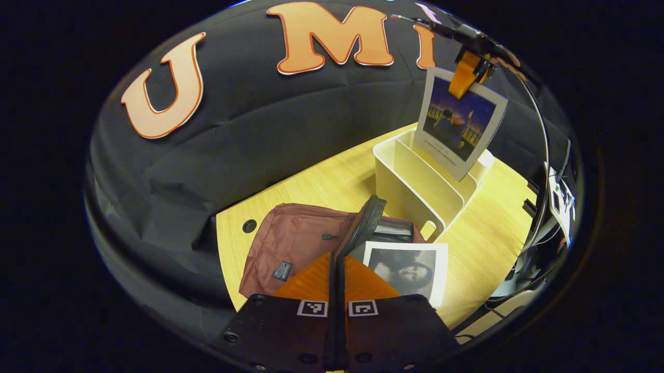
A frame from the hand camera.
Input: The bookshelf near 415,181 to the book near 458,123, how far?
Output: 209 millimeters
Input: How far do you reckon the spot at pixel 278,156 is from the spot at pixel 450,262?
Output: 599 millimeters
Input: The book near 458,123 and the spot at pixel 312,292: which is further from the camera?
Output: the book near 458,123
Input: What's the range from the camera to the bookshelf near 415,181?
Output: 389 millimeters
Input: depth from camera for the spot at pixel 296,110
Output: 393 millimeters
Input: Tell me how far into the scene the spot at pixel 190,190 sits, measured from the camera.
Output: 380 millimeters
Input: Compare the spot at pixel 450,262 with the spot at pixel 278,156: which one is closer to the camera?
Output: the spot at pixel 450,262
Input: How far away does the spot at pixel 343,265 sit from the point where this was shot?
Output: 118 millimeters
